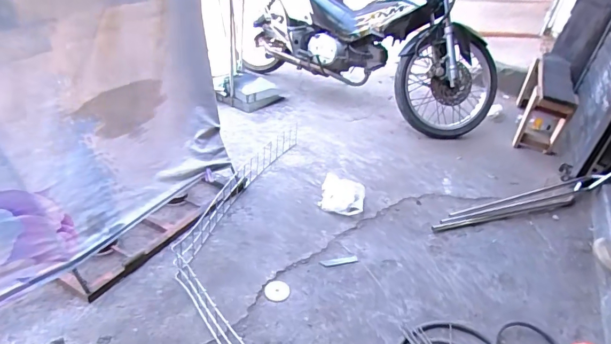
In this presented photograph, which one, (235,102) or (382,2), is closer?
(382,2)

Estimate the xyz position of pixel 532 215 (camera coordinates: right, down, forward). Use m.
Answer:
(0.876, 0.166, 1.587)

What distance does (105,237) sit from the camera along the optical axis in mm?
1121

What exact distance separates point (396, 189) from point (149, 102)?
3.205 ft

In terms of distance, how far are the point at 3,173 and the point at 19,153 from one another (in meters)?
0.086

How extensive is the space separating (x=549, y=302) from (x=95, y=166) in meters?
1.392

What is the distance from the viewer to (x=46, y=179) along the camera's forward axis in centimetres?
104.8

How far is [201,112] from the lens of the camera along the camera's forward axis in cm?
145.9

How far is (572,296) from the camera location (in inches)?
49.06

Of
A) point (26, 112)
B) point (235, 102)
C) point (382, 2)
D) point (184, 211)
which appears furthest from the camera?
point (235, 102)

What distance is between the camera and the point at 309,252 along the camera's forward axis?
1.307 metres

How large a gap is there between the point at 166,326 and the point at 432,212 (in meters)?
1.006

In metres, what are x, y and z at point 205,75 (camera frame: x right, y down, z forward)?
(-0.351, -0.339, 1.446)

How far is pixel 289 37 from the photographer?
236.3 centimetres

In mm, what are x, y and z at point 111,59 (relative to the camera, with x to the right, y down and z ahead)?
(-578, -336, 1223)

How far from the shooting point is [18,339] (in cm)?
94.7

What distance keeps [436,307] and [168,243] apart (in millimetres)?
814

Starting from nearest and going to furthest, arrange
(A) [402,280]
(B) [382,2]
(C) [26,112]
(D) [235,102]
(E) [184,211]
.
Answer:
(C) [26,112]
(A) [402,280]
(E) [184,211]
(B) [382,2]
(D) [235,102]

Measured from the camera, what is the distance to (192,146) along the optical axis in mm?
1433

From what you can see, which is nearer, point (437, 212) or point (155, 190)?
point (155, 190)

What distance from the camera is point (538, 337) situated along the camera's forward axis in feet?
3.653

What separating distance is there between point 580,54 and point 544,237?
4.941ft

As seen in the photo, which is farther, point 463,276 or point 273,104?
point 273,104
